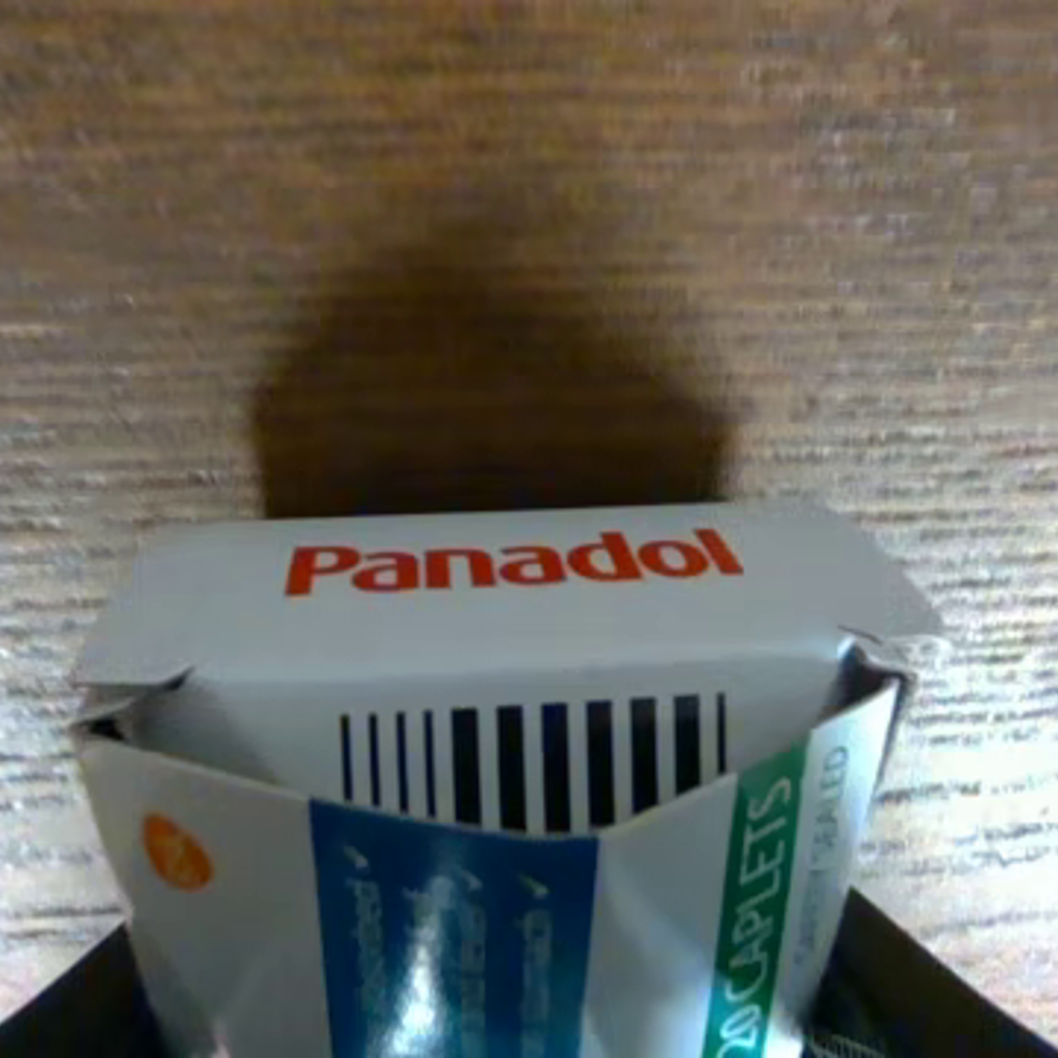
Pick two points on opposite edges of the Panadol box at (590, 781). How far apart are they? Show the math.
Real span: about 4.8 cm
Opposite edges: (86, 781), (874, 781)
Apparent span = 874 - 86 = 788 px
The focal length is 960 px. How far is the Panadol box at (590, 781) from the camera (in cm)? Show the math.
Depth = focal length * real span / apparent span = 960 * 4.8 / 788 = 5.8 cm
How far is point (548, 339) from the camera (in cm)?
7.5
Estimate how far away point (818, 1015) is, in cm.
6.8
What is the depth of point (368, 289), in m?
0.073
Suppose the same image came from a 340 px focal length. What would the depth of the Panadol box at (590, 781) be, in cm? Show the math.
Depth = focal length * real span / apparent span = 340 * 4.8 / 788 = 2.1 cm
